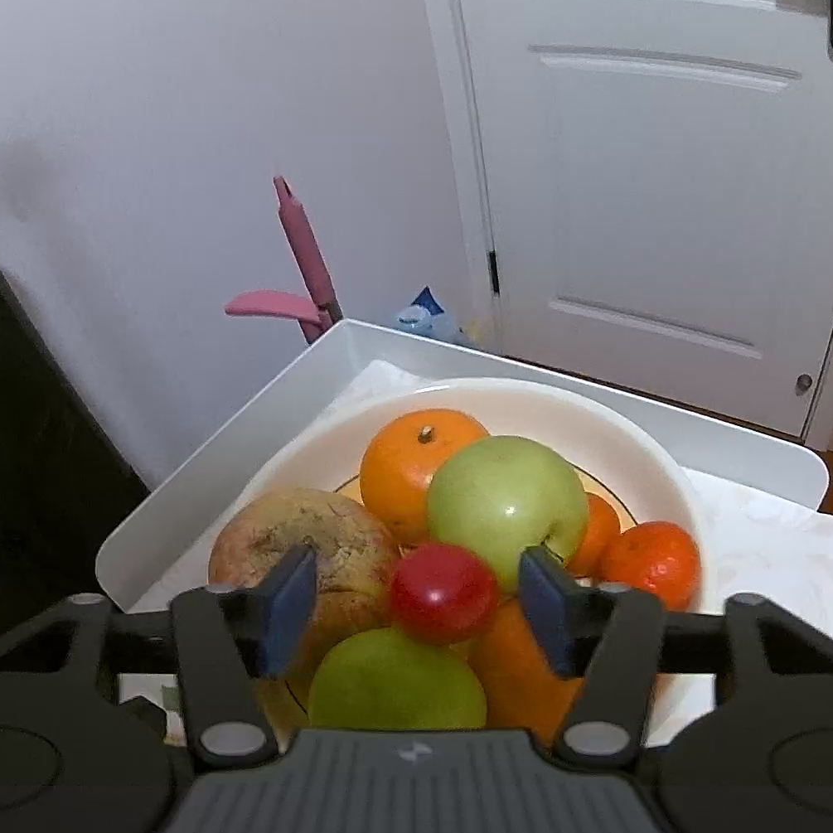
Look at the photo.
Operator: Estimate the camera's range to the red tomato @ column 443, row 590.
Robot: 16.8cm from the camera.
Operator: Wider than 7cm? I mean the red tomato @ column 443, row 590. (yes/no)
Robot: No.
